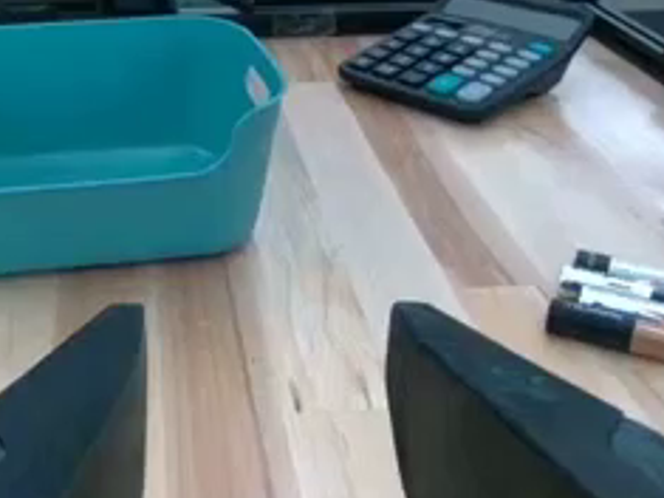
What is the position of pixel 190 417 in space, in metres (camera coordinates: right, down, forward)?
(-0.053, 0.061, 0.338)

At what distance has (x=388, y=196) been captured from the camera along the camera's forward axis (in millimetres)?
513

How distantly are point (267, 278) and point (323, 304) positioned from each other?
0.03m

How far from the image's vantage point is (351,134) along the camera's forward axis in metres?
0.59

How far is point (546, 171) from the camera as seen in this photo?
55.7 cm

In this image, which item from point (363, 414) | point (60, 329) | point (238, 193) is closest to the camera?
point (363, 414)

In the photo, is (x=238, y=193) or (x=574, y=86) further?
(x=574, y=86)

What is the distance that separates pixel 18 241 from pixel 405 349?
0.32m

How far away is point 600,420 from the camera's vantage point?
8.0 centimetres

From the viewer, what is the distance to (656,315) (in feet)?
1.31

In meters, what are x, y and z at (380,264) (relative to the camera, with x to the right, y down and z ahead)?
(0.021, 0.007, 0.447)

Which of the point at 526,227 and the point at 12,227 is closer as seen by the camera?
the point at 12,227

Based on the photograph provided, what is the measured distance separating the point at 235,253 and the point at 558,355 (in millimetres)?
151

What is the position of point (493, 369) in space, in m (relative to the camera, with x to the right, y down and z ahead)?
(0.014, 0.011, 0.090)

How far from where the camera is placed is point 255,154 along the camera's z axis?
15.95 inches

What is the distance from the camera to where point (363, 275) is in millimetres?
438

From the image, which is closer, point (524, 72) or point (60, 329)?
point (60, 329)

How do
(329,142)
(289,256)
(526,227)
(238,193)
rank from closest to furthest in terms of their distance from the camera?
(238,193) < (289,256) < (526,227) < (329,142)

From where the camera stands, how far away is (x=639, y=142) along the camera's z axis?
0.60 m

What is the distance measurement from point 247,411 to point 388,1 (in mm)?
555

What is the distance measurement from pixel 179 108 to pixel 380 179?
12.0 centimetres

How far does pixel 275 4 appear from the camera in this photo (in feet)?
2.59

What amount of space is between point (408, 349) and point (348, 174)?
17.34 inches
